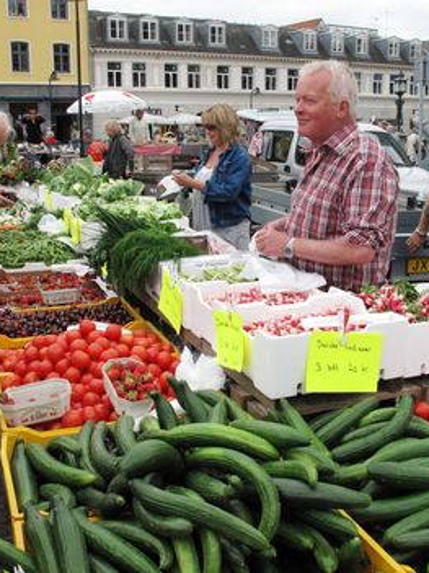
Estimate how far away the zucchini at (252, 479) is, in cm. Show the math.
Opposite edges: (192, 448), (276, 532)
Actual size: about 31.8 cm
Size in pixels = sqrt((276 - 192)^2 + (532 - 448)^2) = 119 px
Focal length: about 690 px
Depth = focal length * actual size / size in pixels = 690 * 31.8 / 119 = 184.4 cm
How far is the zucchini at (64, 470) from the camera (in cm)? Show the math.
Opposite edges: (25, 446), (94, 484)
Actual size: about 25.3 cm
Size in pixels = sqrt((94 - 25)^2 + (484 - 446)^2) = 79 px
Depth = focal length * actual size / size in pixels = 690 * 25.3 / 79 = 221.0 cm
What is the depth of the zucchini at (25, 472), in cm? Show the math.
Opposite edges: (16, 442), (30, 505)
Actual size: about 20.9 cm
Size in pixels = sqrt((30 - 16)^2 + (505 - 442)^2) = 65 px
Depth = focal length * actual size / size in pixels = 690 * 20.9 / 65 = 221.9 cm
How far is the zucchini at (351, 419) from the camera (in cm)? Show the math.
Opposite edges: (322, 443), (374, 396)
Actual size: about 24.7 cm
Size in pixels = sqrt((374 - 322)^2 + (443 - 396)^2) = 70 px
Depth = focal length * actual size / size in pixels = 690 * 24.7 / 70 = 243.5 cm
